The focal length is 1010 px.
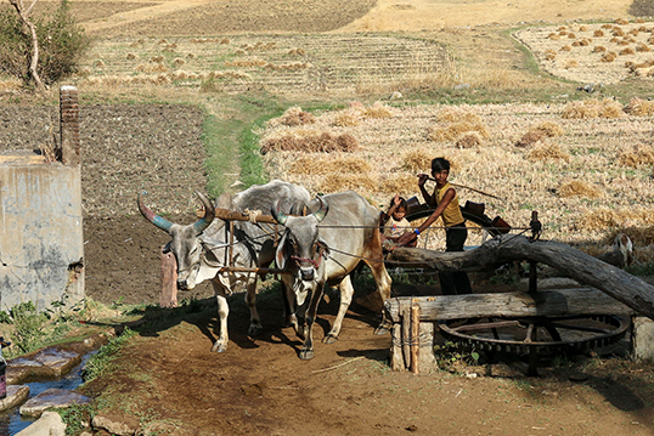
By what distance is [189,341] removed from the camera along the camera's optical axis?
13124 millimetres

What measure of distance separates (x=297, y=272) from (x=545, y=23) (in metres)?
54.7

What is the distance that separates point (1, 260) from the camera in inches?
640

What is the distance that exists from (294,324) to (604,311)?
397 cm

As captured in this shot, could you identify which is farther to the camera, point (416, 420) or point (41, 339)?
point (41, 339)

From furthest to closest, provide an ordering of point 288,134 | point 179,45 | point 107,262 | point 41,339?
point 179,45, point 288,134, point 107,262, point 41,339

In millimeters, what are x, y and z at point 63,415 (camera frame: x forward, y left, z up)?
(10799, 2791, -2104)

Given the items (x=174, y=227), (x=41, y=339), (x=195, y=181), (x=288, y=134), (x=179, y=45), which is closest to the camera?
(x=174, y=227)

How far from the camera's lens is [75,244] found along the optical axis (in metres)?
16.5

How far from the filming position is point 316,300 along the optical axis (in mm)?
12380

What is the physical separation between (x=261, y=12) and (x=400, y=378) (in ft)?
195

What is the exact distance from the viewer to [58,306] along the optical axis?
1627 centimetres

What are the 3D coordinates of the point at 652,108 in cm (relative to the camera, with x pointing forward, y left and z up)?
(3646, -1179, 397)

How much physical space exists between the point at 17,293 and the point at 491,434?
9.18m

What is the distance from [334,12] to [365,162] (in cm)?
4173

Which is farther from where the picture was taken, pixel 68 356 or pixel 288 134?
pixel 288 134

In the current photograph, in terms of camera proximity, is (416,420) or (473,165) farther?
(473,165)

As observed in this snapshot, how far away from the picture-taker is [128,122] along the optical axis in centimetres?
3451

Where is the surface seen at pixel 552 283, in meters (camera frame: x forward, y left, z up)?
(12.63, -2.83, -0.82)

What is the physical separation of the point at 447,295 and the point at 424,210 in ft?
6.05

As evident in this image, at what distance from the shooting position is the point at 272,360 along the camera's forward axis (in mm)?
12427

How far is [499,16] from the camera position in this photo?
66131mm

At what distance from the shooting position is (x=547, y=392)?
421 inches
